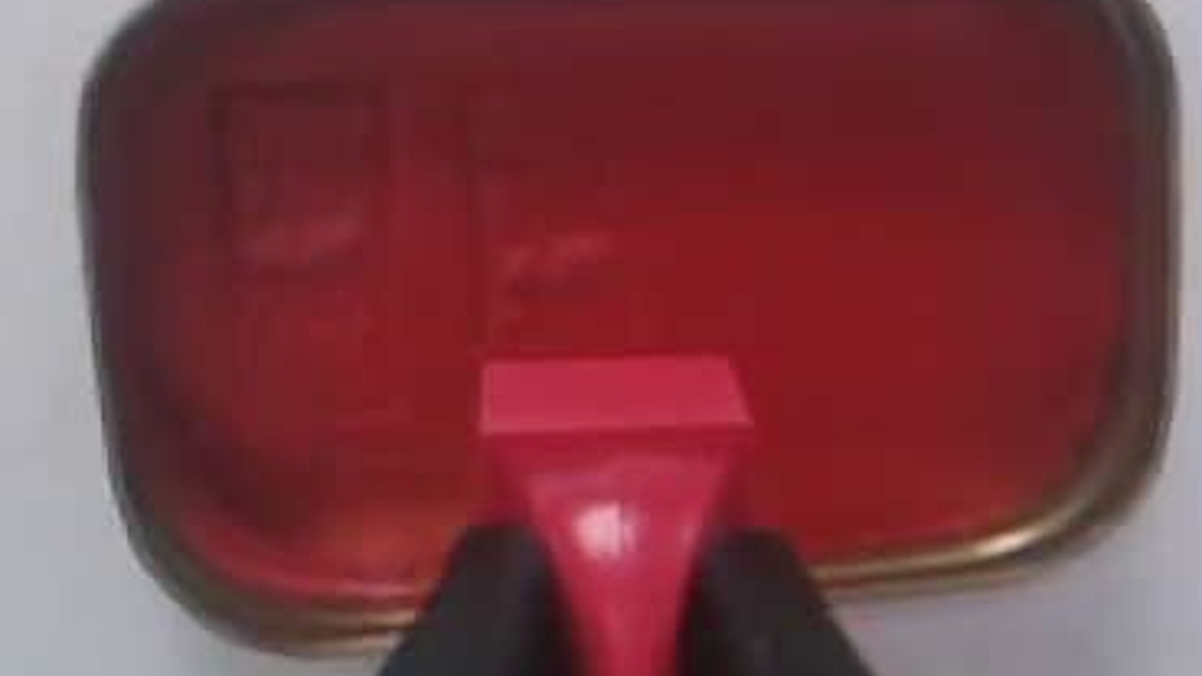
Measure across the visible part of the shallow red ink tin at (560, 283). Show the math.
Real span ≈ 13.9 cm
Edges: (94, 315), (1176, 243)
Apparent span = √((1176 - 94)² + (315 - 243)²) = 1084 px
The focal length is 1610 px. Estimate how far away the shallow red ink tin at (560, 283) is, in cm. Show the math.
Depth = focal length × real span / apparent span = 1610 × 13.9 / 1084 = 20.6 cm
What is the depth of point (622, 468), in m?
0.112
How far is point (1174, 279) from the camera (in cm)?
21.6
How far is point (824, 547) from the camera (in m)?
0.211
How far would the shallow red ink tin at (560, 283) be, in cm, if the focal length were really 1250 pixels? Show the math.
Depth = focal length × real span / apparent span = 1250 × 13.9 / 1084 = 16.0 cm
